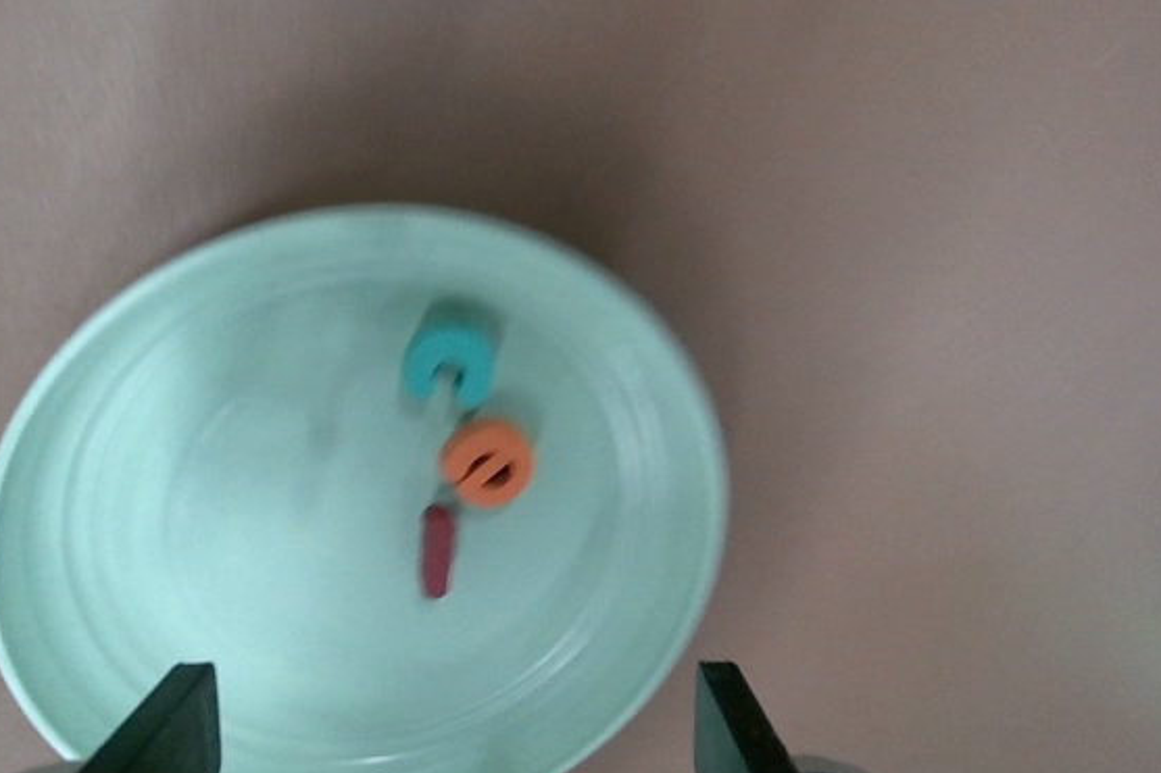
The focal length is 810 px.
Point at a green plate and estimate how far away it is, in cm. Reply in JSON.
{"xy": [174, 490], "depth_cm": 22.1}
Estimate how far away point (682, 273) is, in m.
0.241
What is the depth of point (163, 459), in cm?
21.7
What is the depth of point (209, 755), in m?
0.145
